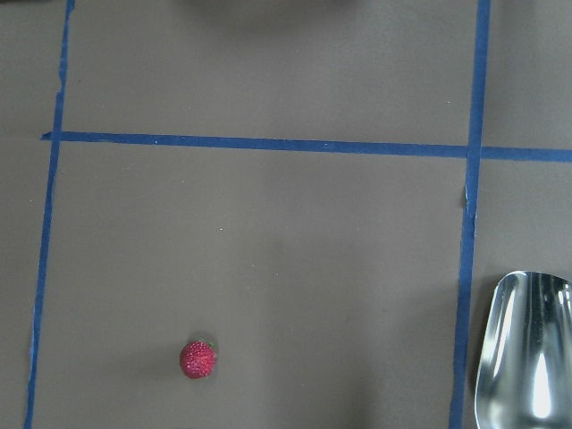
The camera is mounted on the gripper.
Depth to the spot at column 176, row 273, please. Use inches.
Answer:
Approximately 15.3 inches
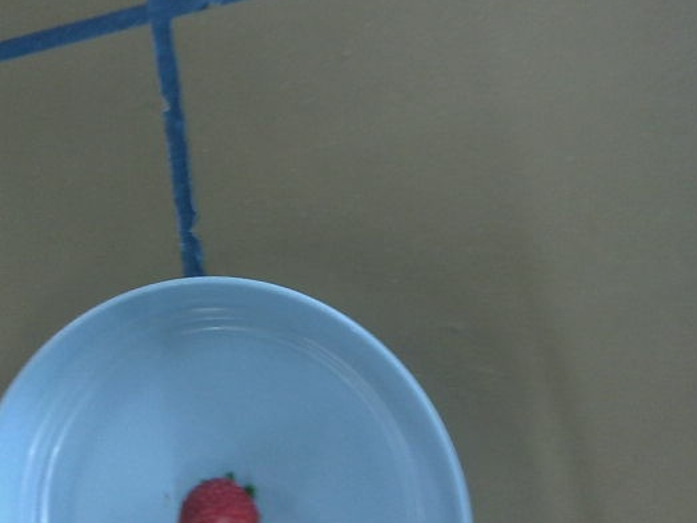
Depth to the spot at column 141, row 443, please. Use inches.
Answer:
Approximately 10.2 inches
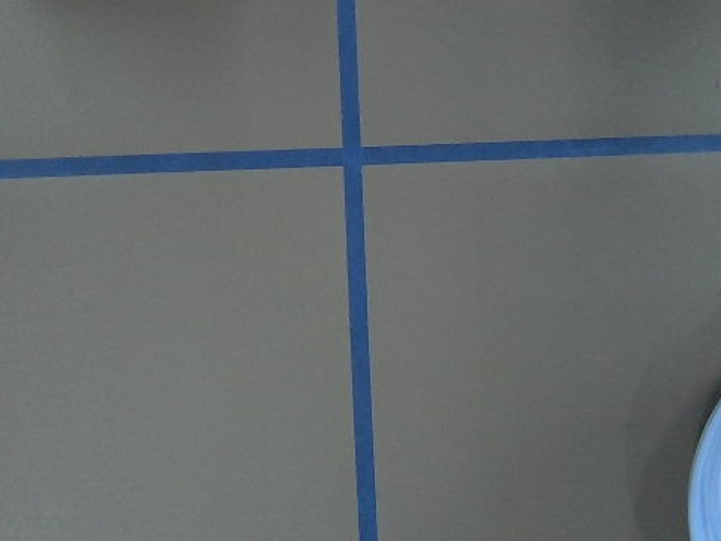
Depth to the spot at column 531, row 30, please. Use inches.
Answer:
Approximately 14.8 inches
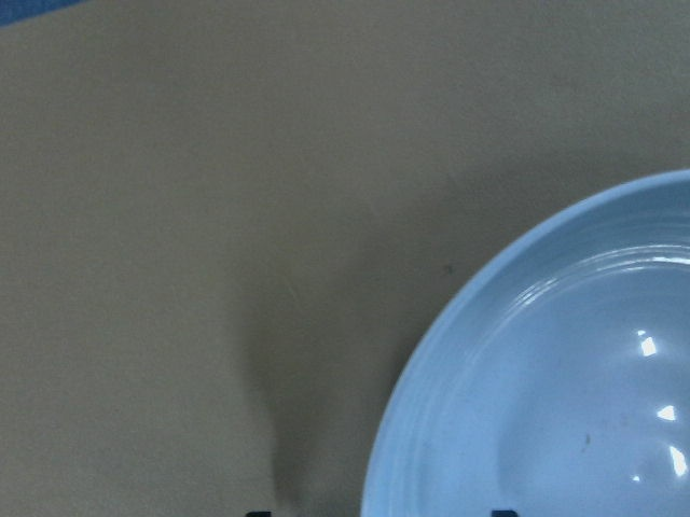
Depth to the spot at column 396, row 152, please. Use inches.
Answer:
Approximately 6.0 inches
